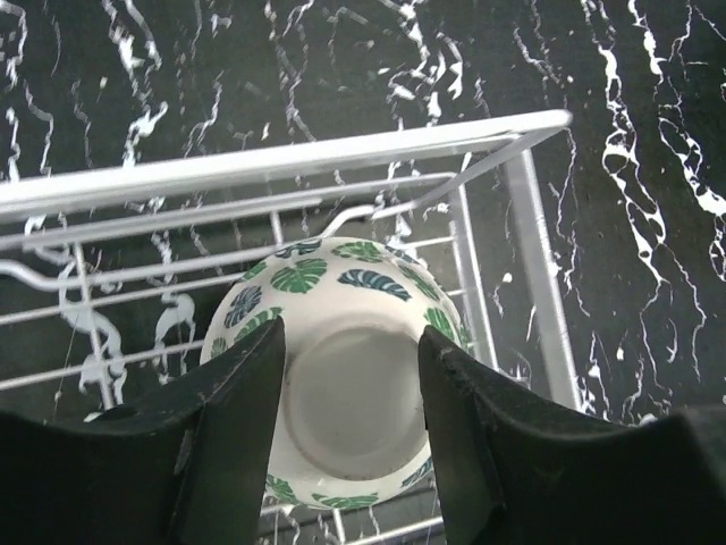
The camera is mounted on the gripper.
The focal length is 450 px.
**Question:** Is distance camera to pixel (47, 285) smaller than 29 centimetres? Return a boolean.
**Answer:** true

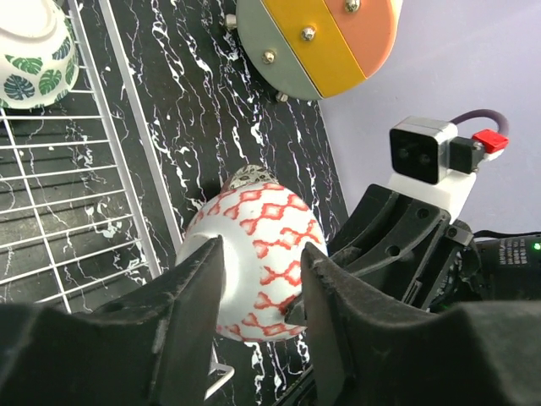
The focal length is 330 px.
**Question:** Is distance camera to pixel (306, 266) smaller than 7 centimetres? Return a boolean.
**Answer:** false

